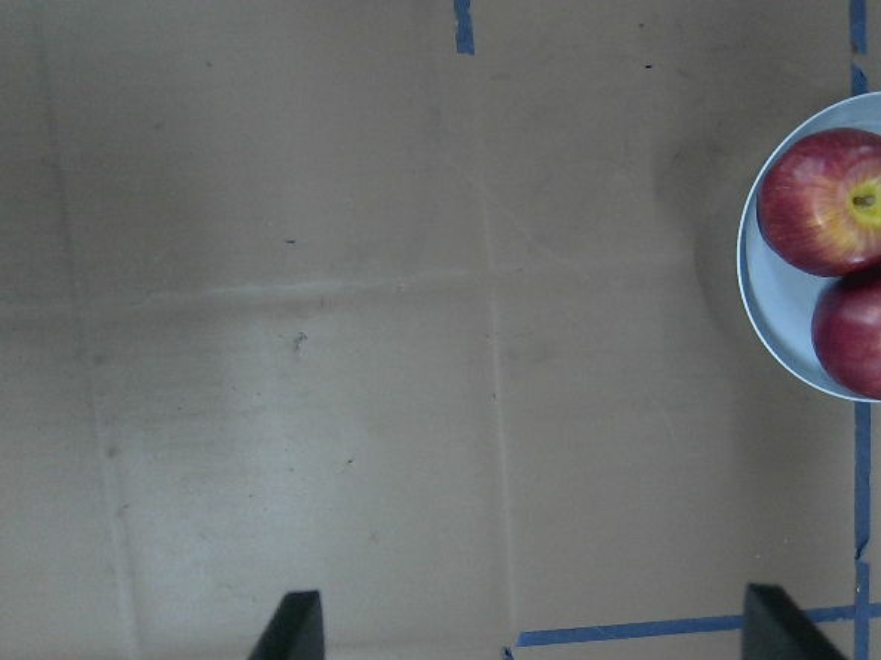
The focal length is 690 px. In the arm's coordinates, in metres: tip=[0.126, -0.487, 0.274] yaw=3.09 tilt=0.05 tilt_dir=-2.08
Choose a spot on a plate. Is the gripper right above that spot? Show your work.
Plate: at (771, 304)
Where the gripper would land: (490, 424)
Error right in the picture ≈ 0.172 m
Error up in the picture ≈ 0.072 m
Picture right, in the arm's axes = (cos(yaw), sin(yaw)) = (cos(3.09), sin(3.09)) = (-0.999, 0.052)
Picture up, in the arm's axes = (-sin(yaw), cos(yaw)) = (-0.052, -0.999)
Move = error right × picture right + error up × picture up = 0.172 × (-0.999, 0.052) + 0.072 × (-0.052, -0.999) = (-0.176, -0.063) m
Target = tip + move = (0.126, -0.487) + (-0.176, -0.063) = (-0.050, -0.550) m
Length of the move = √((-0.176)² + (-0.063)²) = 0.187 m
Lined up (within 0.02 m)? 0.187 ≥ 0.02, so no
